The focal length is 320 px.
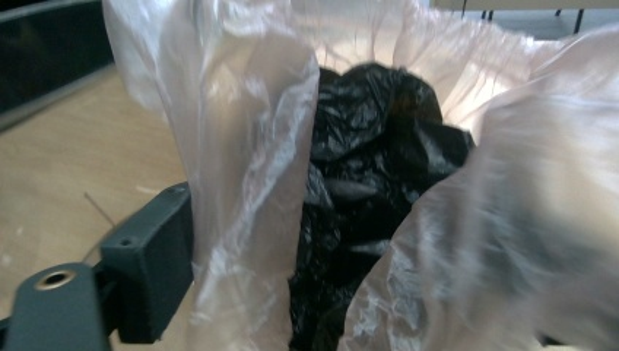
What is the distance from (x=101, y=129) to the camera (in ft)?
1.295

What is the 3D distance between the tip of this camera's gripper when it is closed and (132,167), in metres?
0.288

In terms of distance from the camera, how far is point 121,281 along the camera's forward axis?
0.204ft

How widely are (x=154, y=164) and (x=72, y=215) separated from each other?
0.274ft

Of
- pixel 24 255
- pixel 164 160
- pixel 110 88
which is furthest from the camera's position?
pixel 110 88

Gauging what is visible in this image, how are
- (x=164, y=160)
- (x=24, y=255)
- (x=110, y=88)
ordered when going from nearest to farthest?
1. (x=24, y=255)
2. (x=164, y=160)
3. (x=110, y=88)

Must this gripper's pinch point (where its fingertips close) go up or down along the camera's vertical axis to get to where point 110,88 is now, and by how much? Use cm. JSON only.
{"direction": "up", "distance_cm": 14.4}

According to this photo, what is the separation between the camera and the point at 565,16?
187.3 centimetres

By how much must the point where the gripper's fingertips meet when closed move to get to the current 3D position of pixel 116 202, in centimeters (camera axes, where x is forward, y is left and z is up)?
(17.9, 18.7, -1.6)

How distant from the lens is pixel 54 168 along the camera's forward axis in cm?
34.6

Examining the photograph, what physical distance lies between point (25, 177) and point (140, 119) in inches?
5.25

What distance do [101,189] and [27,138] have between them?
20.0 cm

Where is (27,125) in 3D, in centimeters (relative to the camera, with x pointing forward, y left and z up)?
(43.7, 39.0, 7.1)

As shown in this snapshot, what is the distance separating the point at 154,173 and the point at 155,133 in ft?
0.245

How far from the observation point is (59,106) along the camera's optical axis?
1.530 ft

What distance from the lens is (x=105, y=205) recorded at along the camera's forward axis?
29.0 cm

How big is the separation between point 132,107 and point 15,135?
0.157 meters

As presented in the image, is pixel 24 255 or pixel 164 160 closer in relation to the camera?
pixel 24 255

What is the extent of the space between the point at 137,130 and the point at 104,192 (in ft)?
0.335

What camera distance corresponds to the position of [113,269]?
0.203 feet

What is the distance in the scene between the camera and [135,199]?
29.1 centimetres

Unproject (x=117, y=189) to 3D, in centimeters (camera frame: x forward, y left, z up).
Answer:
(30.5, 18.4, -1.3)

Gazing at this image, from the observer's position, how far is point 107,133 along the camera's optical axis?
38.4cm

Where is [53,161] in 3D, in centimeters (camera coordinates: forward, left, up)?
(35.8, 29.0, 1.7)

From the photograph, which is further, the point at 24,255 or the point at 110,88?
the point at 110,88
